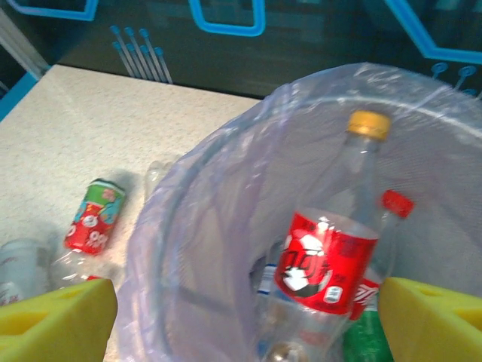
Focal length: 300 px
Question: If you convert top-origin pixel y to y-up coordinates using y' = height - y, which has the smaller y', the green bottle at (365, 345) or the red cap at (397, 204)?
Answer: The green bottle

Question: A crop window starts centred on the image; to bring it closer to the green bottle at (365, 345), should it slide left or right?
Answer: Right

